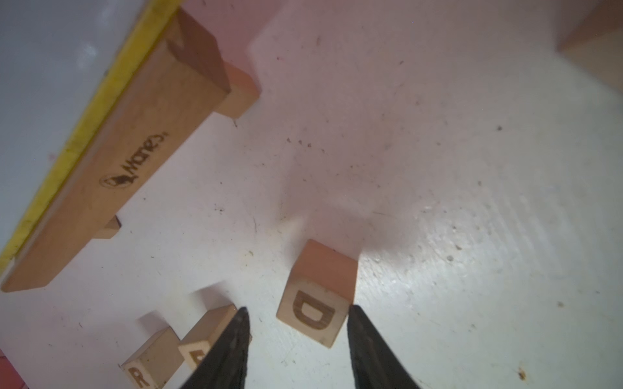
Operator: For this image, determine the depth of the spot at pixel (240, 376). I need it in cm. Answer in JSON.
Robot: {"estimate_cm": 8.2}
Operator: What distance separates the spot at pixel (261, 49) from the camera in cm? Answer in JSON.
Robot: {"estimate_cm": 10.8}
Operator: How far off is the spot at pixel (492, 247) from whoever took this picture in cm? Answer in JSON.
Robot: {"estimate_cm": 9.8}
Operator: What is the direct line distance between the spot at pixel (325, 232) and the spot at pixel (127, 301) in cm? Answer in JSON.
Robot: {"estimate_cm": 21.3}
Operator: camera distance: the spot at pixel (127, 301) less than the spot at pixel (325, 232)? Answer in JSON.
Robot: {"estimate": false}
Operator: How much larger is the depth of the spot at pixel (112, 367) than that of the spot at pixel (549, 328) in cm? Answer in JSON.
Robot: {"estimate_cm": 15.6}
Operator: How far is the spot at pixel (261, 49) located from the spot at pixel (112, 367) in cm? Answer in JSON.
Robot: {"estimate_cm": 35.8}
